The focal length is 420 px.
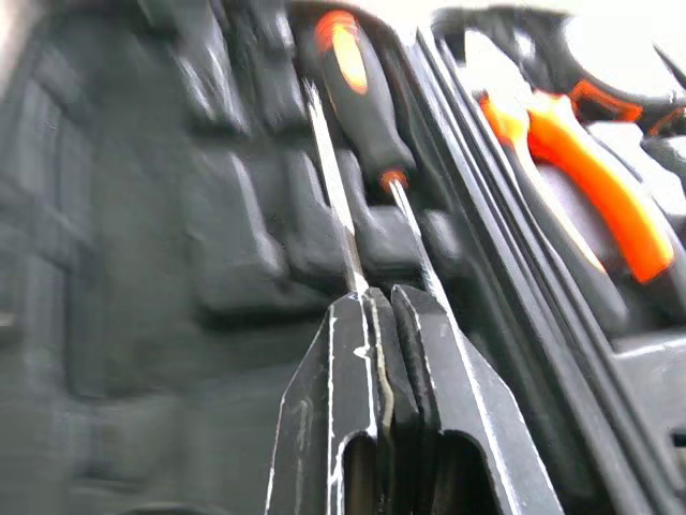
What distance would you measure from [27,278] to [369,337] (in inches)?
3.44

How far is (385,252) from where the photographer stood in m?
0.122

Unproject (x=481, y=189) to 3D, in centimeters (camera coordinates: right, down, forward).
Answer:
(4.6, -2.3, 13.8)

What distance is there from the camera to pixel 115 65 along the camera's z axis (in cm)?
15.3

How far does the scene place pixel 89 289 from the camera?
113 millimetres

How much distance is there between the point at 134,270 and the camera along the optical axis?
119mm

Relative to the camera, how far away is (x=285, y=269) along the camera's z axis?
11.9 centimetres

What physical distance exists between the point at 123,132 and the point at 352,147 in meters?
0.079

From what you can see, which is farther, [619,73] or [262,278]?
[619,73]

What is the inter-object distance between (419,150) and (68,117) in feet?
0.390

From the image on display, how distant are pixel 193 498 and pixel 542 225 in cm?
12.4

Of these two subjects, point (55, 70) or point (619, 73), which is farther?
point (619, 73)

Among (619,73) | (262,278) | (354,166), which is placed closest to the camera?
(262,278)

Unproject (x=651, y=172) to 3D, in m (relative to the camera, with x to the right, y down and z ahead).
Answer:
(0.126, -0.035, 0.169)

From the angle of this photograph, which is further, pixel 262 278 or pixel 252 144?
pixel 252 144

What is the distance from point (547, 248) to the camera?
0.131 metres

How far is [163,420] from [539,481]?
80mm

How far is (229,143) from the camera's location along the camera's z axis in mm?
148

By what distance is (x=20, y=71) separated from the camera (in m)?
0.129

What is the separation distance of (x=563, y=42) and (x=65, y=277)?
0.221 meters

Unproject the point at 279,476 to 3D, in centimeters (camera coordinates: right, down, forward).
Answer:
(-0.8, 2.8, 5.4)

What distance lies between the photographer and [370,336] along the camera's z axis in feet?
0.233

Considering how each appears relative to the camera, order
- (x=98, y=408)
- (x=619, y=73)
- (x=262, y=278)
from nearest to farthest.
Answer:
1. (x=98, y=408)
2. (x=262, y=278)
3. (x=619, y=73)
